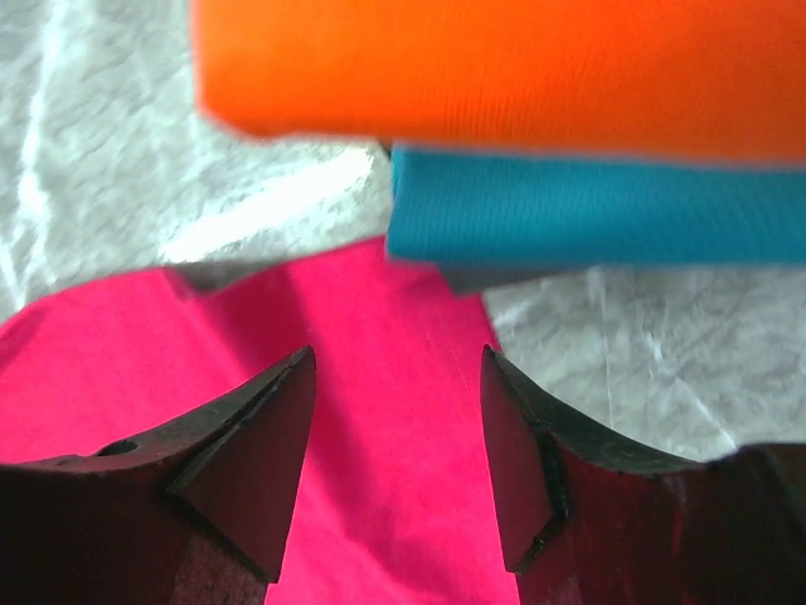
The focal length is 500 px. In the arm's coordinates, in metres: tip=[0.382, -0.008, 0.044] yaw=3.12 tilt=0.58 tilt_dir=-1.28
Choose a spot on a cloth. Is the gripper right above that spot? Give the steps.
Cloth: at (469, 211)
Going straight down, the gripper lands at: (417, 321)
Gap right in the image ~ 0.026 m
Gap up in the image ~ 0.054 m
Image right, in the arm's axes = (cos(yaw), sin(yaw)) = (cos(3.12), sin(3.12)) = (-1.000, 0.022)
Image up, in the arm's axes = (-sin(yaw), cos(yaw)) = (-0.022, -1.000)
Move = gap right * image right + gap up * image up = 0.026 * (-1.000, 0.022) + 0.054 * (-0.022, -1.000) = (-0.027, -0.053) m
Target = tip + move = (0.382, -0.008) + (-0.027, -0.053) = (0.355, -0.061) m
Distance to move = sqrt((-0.027)**2 + (-0.053)**2) = 0.059 m
Lined up (within 0.02 m)? 0.059 >= 0.02, so no
